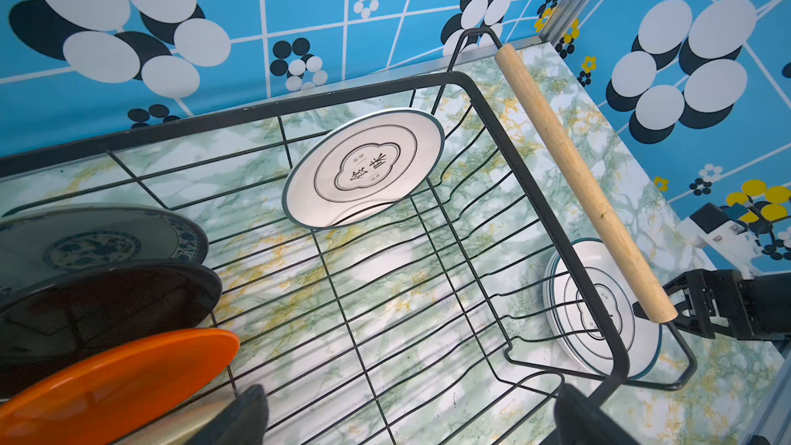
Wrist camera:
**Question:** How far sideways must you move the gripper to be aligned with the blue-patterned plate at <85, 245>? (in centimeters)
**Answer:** left 24.2 cm

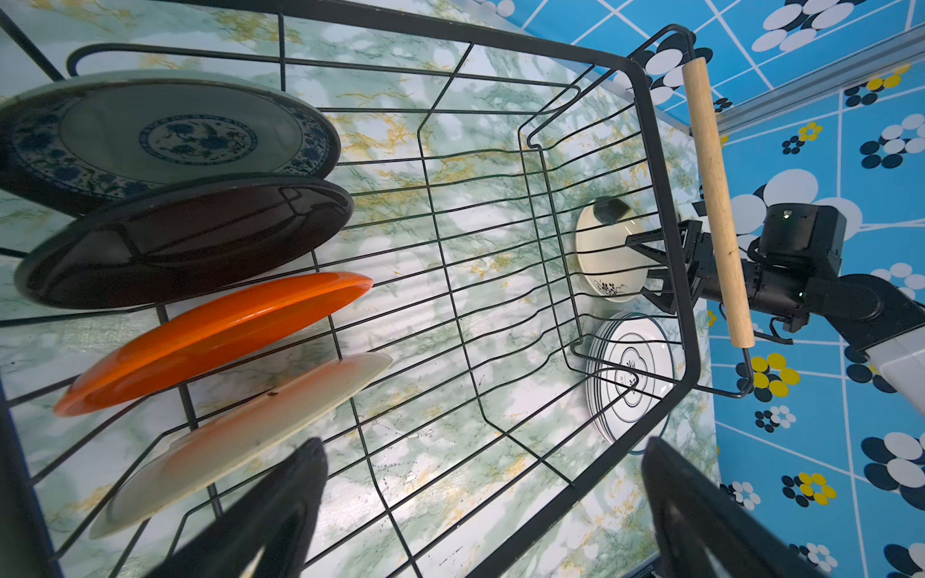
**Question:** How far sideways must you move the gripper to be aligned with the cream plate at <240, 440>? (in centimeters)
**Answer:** left 10.6 cm

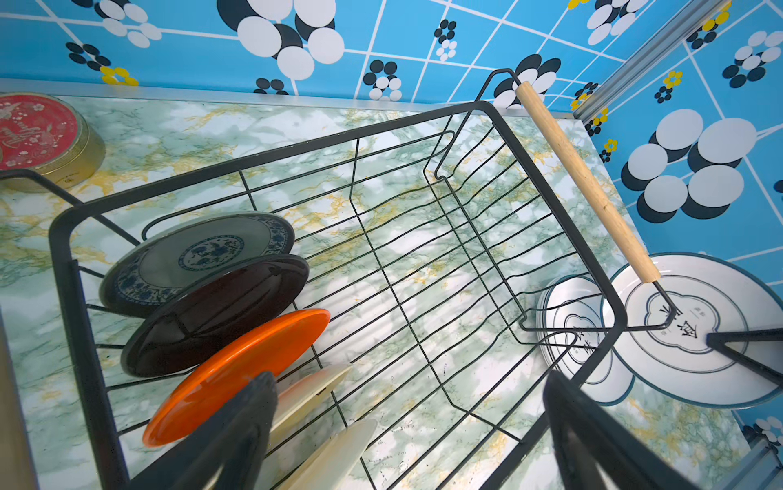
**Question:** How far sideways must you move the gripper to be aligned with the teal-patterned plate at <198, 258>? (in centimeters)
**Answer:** left 19.8 cm

